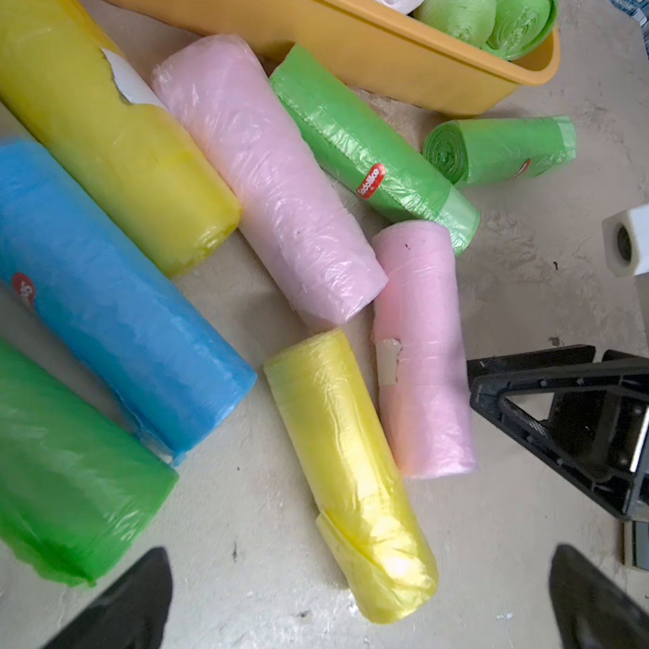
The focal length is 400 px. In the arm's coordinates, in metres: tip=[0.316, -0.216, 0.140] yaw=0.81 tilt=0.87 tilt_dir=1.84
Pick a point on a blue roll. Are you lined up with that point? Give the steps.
Blue roll: at (6, 201)
Where the gripper would land if it went straight down: (234, 500)
Offset right in the image ~ -0.093 m
Offset up in the image ~ 0.099 m
Image right, in the arm's axes = (cos(yaw), sin(yaw)) = (cos(0.81), sin(0.81)) = (0.689, 0.724)
Image up, in the arm's axes = (-sin(yaw), cos(yaw)) = (-0.724, 0.689)
Move = offset right * image right + offset up * image up = -0.093 * (0.689, 0.724) + 0.099 * (-0.724, 0.689) = (-0.136, 0.001) m
Target = tip + move = (0.316, -0.216) + (-0.136, 0.001) = (0.180, -0.215) m
Length of the move = sqrt((-0.136)**2 + 0.001**2) = 0.136 m
Lined up (within 0.02 m)? 0.136 >= 0.02, so no
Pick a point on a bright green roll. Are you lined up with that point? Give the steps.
Bright green roll: at (364, 154)
Where the gripper would land if it went straight down: (234, 500)
Offset right in the image ~ 0.049 m
Offset up in the image ~ 0.171 m
Image right, in the arm's axes = (cos(yaw), sin(yaw)) = (cos(0.81), sin(0.81)) = (0.689, 0.724)
Image up, in the arm's axes = (-sin(yaw), cos(yaw)) = (-0.724, 0.689)
Move = offset right * image right + offset up * image up = 0.049 * (0.689, 0.724) + 0.171 * (-0.724, 0.689) = (-0.090, 0.153) m
Target = tip + move = (0.316, -0.216) + (-0.090, 0.153) = (0.226, -0.063) m
Length of the move = sqrt((-0.090)**2 + 0.153**2) = 0.178 m
Lined up (within 0.02 m)? 0.178 >= 0.02, so no
